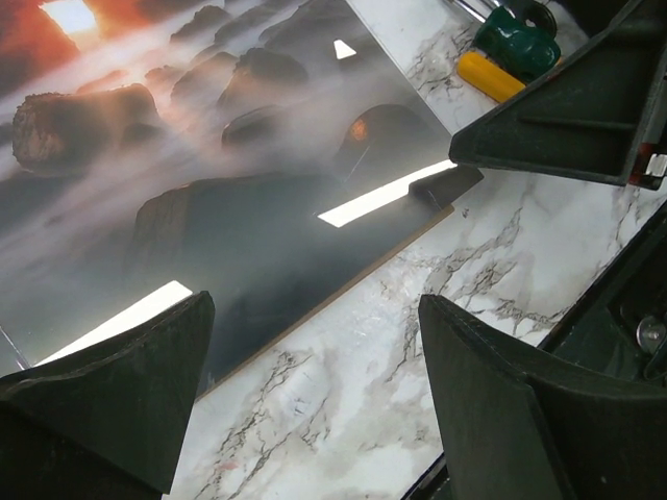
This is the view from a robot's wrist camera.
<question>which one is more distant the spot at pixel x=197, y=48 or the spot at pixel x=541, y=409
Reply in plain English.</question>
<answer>It would be the spot at pixel x=197, y=48.</answer>
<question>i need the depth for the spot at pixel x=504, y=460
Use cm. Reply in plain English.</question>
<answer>About 7.9cm.</answer>
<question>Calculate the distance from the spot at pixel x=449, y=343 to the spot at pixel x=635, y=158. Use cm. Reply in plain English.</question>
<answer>About 12.8cm.</answer>
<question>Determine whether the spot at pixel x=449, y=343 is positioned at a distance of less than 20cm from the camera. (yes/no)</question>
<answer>yes</answer>
